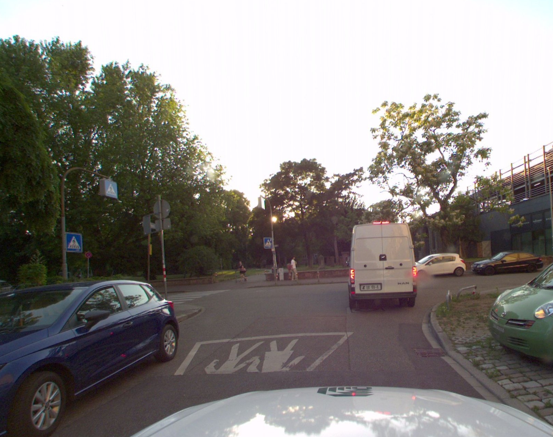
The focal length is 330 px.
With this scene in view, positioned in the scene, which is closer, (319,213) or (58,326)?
(58,326)

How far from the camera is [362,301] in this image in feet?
32.2

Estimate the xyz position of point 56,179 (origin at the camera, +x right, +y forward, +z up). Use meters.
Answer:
(-4.95, 9.04, 0.81)

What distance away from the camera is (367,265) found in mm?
9123

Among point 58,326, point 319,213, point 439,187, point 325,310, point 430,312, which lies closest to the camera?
point 58,326

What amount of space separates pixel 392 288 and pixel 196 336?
518cm

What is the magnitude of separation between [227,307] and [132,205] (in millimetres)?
22750

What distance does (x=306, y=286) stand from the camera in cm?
2072

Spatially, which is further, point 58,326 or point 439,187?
point 439,187

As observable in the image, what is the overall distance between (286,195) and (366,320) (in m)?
35.6

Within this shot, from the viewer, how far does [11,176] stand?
788 cm

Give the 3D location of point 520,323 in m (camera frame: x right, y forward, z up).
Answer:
(3.24, 3.80, -1.35)

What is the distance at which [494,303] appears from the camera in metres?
4.67

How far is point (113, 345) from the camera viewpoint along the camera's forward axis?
15.0 ft

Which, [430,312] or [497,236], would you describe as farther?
[497,236]

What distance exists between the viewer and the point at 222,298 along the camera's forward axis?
17234 mm

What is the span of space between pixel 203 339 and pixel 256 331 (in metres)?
1.13

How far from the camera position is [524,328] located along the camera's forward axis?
3701mm

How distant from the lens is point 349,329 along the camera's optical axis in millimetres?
7146

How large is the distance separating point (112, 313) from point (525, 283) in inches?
236

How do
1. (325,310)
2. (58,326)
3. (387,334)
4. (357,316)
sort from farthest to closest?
(325,310) → (357,316) → (387,334) → (58,326)

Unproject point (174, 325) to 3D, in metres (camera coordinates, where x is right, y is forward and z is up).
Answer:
(-1.75, 6.17, -1.89)

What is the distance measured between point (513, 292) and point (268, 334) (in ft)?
15.8
